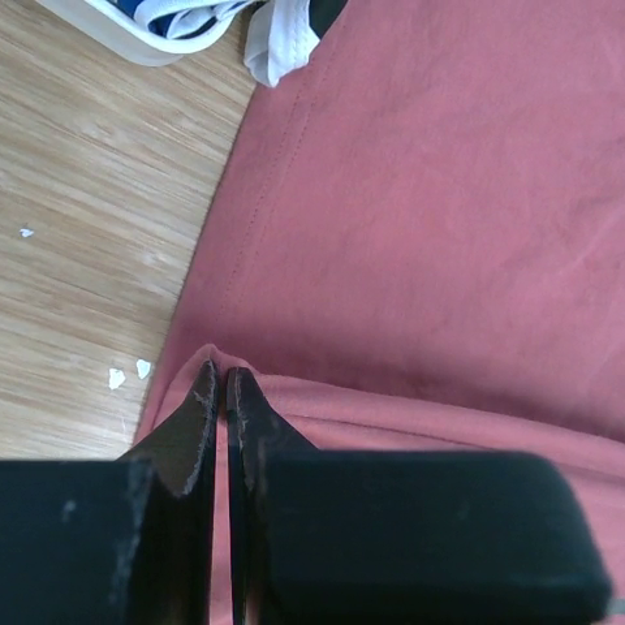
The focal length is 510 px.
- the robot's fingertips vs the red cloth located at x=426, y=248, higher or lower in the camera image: Lower
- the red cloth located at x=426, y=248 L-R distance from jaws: Right 8.7 cm
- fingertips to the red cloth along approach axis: 8.4 cm
